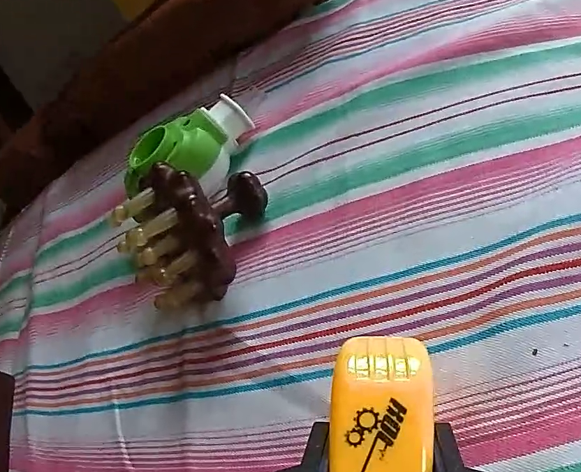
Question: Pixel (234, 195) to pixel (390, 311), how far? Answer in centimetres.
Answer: 9.1

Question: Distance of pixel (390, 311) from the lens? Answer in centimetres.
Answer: 14.4

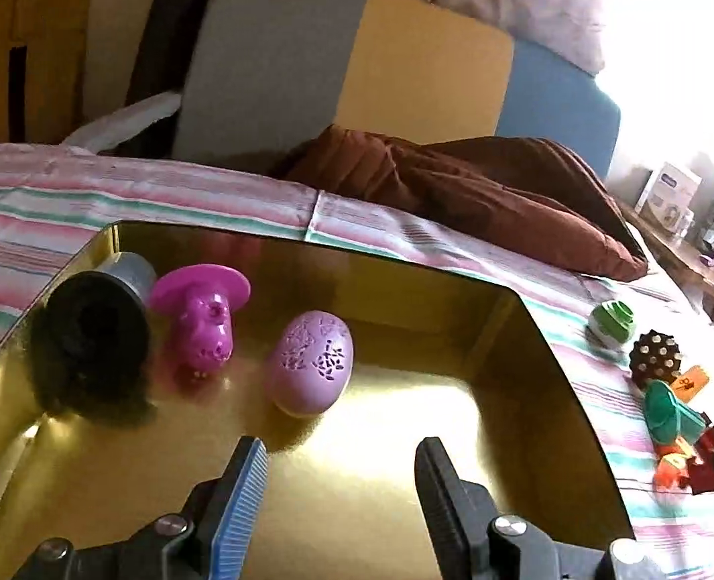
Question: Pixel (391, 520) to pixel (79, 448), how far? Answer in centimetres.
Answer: 15.3

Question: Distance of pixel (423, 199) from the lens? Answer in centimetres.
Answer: 48.6

